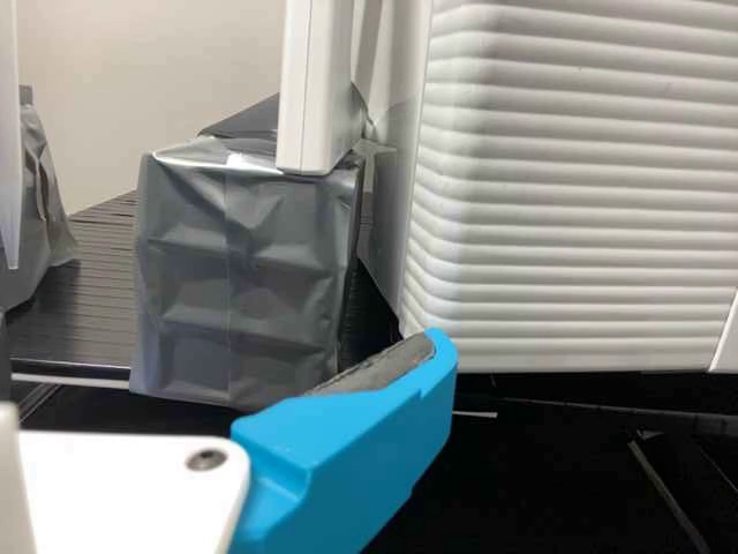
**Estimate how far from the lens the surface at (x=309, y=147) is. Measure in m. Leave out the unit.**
0.180

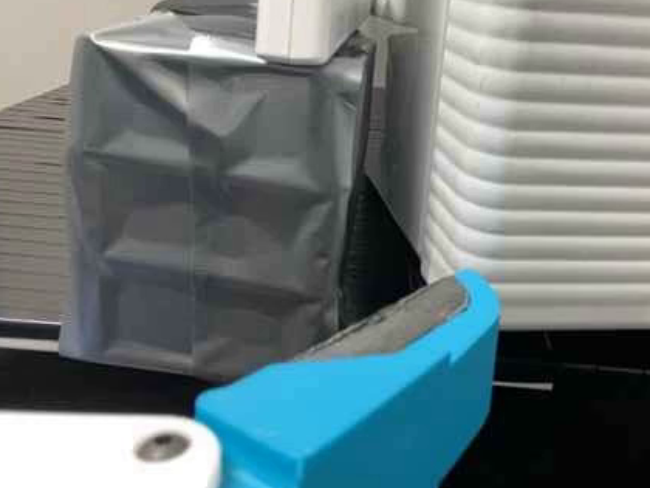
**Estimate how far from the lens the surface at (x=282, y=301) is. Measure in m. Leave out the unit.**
0.221

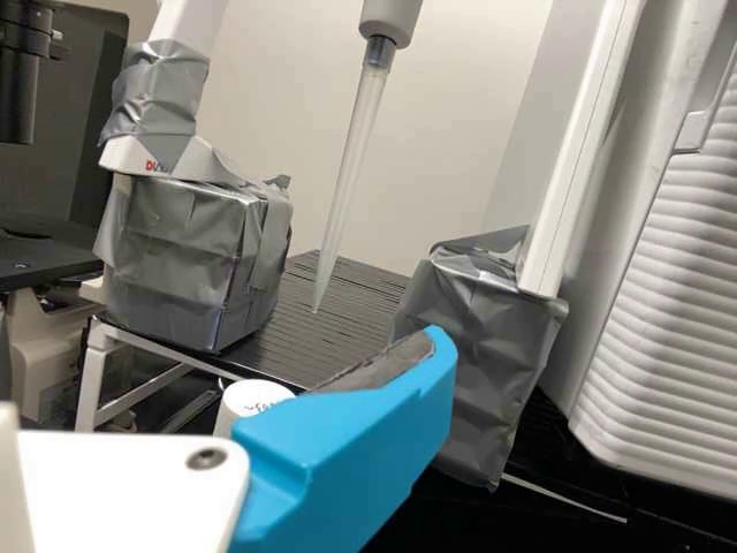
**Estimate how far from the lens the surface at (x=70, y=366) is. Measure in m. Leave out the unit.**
0.406

